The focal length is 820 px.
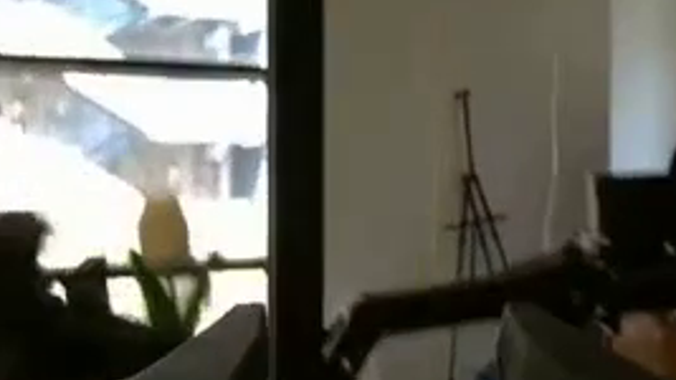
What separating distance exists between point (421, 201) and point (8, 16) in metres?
1.880

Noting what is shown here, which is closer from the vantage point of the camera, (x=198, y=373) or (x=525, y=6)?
(x=198, y=373)

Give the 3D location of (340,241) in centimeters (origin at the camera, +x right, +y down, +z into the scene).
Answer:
(0.9, 22.5, 356.2)

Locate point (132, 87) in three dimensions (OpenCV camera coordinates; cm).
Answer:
(-89.0, -44.4, 353.3)

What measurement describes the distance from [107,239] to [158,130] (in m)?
0.524

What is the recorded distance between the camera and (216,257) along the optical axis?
12.280 feet

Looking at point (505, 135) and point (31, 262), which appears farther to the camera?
point (505, 135)

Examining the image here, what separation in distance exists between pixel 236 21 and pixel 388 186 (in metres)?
1.009

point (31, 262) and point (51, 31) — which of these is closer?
point (31, 262)

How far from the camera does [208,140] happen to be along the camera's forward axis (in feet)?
12.153

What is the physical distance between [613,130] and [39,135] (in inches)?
95.23

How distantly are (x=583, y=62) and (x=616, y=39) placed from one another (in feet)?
0.751

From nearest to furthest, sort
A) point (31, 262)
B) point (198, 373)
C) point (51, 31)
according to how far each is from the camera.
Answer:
point (198, 373)
point (31, 262)
point (51, 31)

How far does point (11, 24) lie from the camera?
127.66 inches

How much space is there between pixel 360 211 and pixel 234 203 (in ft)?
1.996

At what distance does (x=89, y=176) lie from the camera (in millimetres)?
3484

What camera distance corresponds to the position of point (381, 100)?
355.7 centimetres

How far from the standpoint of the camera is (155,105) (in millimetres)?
3586

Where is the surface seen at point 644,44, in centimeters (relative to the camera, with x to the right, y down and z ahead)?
(124.0, -59.0, 334.5)

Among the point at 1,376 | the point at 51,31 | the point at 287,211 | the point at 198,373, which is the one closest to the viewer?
the point at 198,373

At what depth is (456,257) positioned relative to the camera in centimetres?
366.7

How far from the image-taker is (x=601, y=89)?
3.732 m

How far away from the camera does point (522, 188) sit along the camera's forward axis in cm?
370.4
